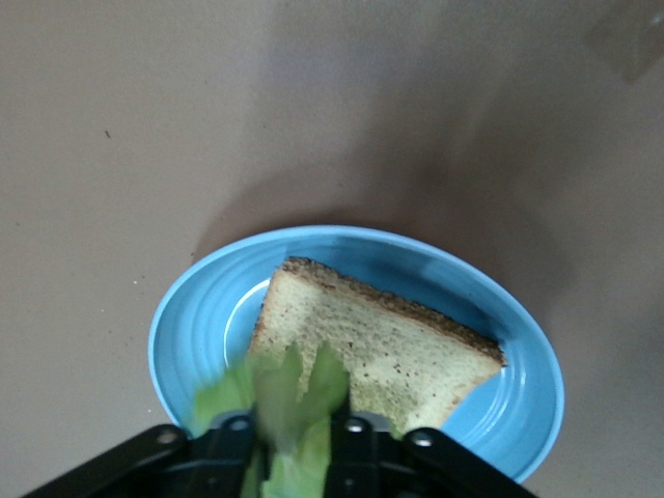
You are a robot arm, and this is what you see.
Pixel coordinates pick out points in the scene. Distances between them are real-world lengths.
Distance of pixel (203, 92) relative to pixel (540, 118)? Tell me briefly.
Answer:
Straight line: 127 mm.
How far would I have to move to get from pixel (430, 352) to pixel (199, 237) in a straight line? Tell me briefly.
Answer:
Roughly 119 mm.
Pixel (199, 237) is how far from the camera? Tell me briefly.
Answer:
Around 193 mm.
Distance of pixel (629, 447) relative to pixel (237, 280)? Tell me briefly.
Answer:
Estimated: 222 mm.
Pixel (237, 280) is how far from the camera? Tell me briefly.
Answer:
Somewhere near 191 mm.
How much extra depth does pixel (20, 211) have over pixel (540, 118)? Tell me briefly.
Answer:
About 64 mm.
